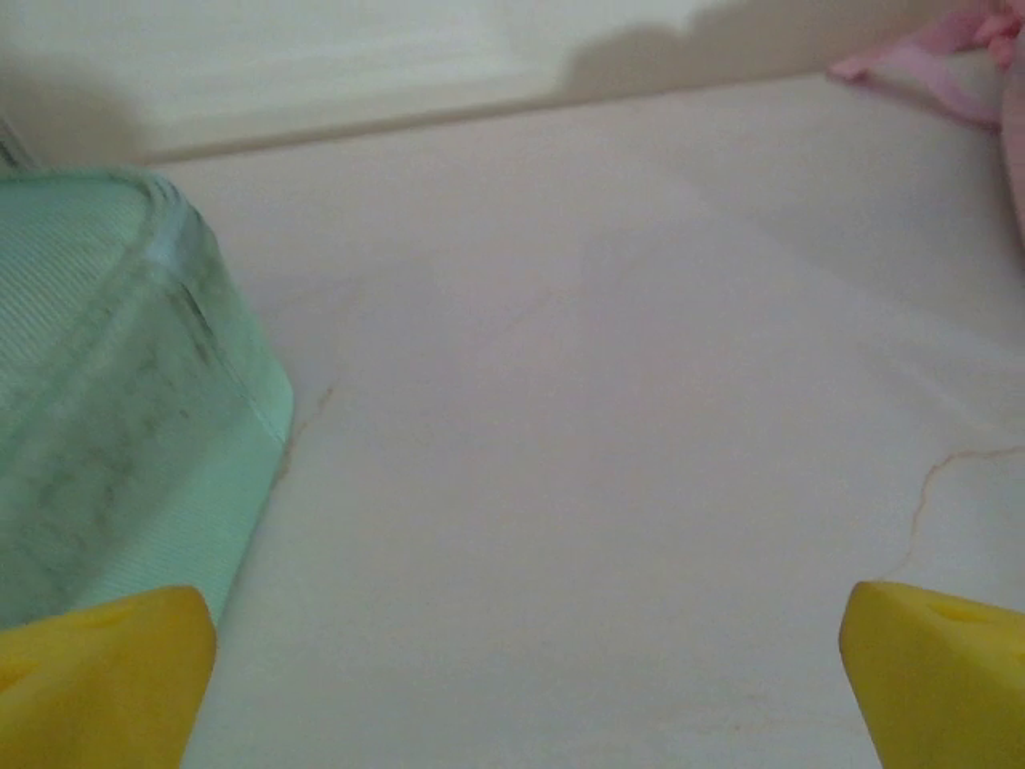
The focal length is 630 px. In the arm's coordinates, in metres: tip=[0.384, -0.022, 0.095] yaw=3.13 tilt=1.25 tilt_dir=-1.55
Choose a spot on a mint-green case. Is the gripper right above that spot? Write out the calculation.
Mint-green case: pixel (112, 402)
Spot straight below the gripper: below the picture
Gap right in the picture ≈ -0.097 m
Gap up in the picture ≈ 0.059 m
Picture right, in the arm's axes = (cos(yaw), sin(yaw)) = (cos(3.13), sin(3.13)) = (-1.000, 0.012)
Picture up, in the arm's axes = (-sin(yaw), cos(yaw)) = (-0.012, -1.000)
Move = gap right × picture right + gap up × picture up = -0.097 × (-1.000, 0.012) + 0.059 × (-0.012, -1.000) = (0.096, -0.060) m
Goal = tip + move = (0.384, -0.022) + (0.096, -0.060) = (0.480, -0.082) m
Length of the move = √(0.096² + (-0.060)²) = 0.113 m
Lined up (within 0.02 m)? 0.113 ≥ 0.02, so no
